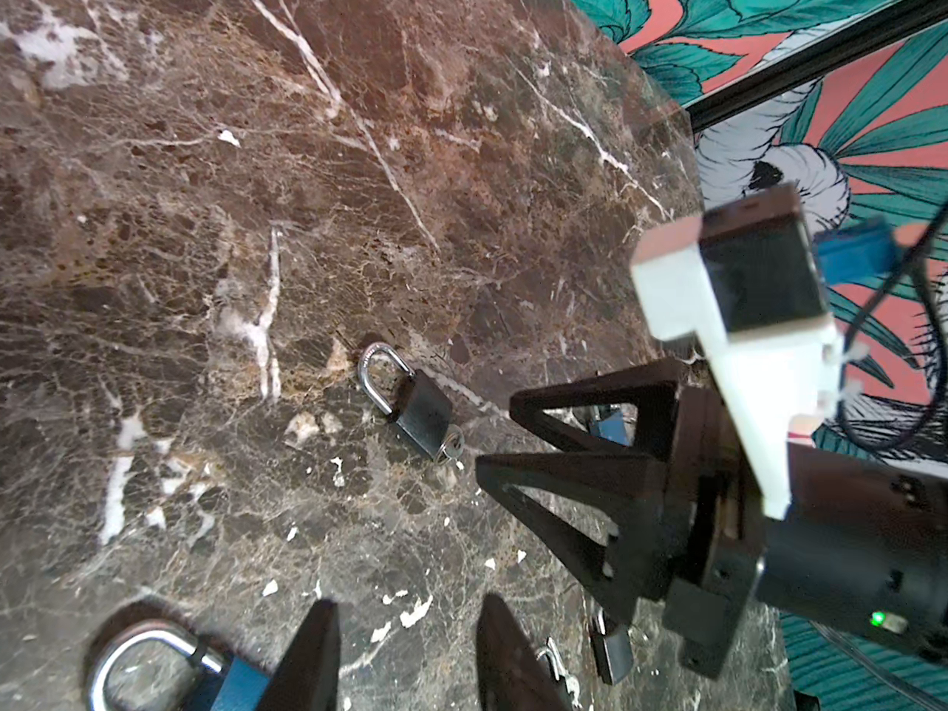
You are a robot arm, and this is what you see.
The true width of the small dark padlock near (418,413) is 31 mm.
